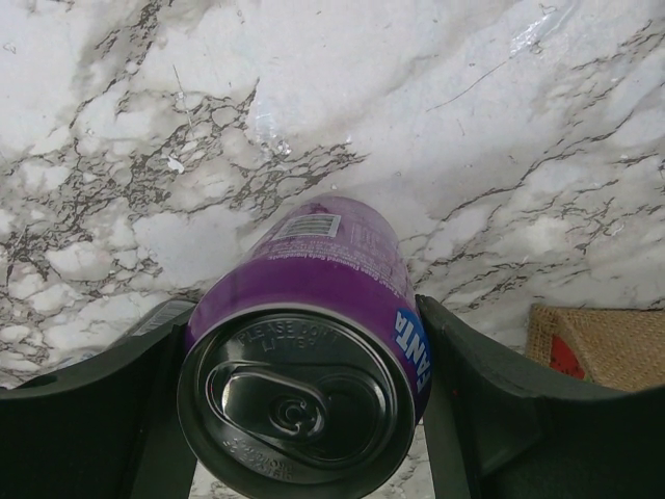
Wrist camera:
Which is the more faraway one, the point at column 400, row 280 or the point at column 488, row 483? Answer: point at column 400, row 280
For the point at column 50, row 124 and the point at column 188, row 410, whose distance to the camera is larger? Answer: point at column 50, row 124
How far apart are the point at column 433, row 415 and the point at column 88, row 28 in real space, point to point, in m? A rough figure will do. Leave out the unit. Answer: 0.22
For my depth test, please say which of the point at column 433, row 415 and the point at column 79, row 208 is the farther object. Answer: point at column 79, row 208
Give me the range from the camera to the point at column 88, row 28. Use m. A rough figure will do. Leave out the unit. Answer: 0.18
Please estimate how far the point at column 400, row 280 lies from the point at column 50, row 124. Use m. A rough figure will do. Leave out the unit. Answer: 0.19
need distance the point at column 488, row 483 to the point at column 188, row 410
Use m. A rough figure will do. Leave out the unit. Answer: 0.07
